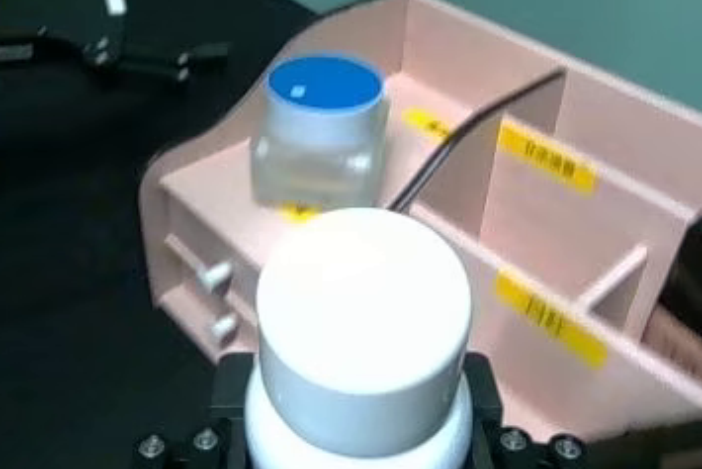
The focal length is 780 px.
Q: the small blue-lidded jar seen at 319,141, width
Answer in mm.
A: 54 millimeters
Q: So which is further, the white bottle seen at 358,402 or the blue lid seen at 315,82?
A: the blue lid
